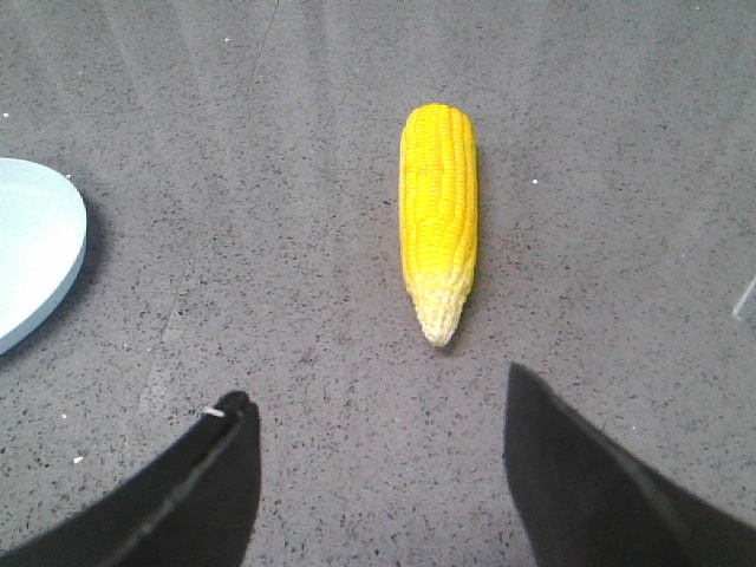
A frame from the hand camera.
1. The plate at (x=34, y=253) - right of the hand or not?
no
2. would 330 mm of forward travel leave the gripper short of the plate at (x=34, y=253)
no
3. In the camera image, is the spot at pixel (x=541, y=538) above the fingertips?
no
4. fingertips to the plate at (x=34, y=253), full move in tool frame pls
left 220 mm, down 50 mm and forward 252 mm
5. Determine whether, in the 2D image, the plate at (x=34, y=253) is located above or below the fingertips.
above
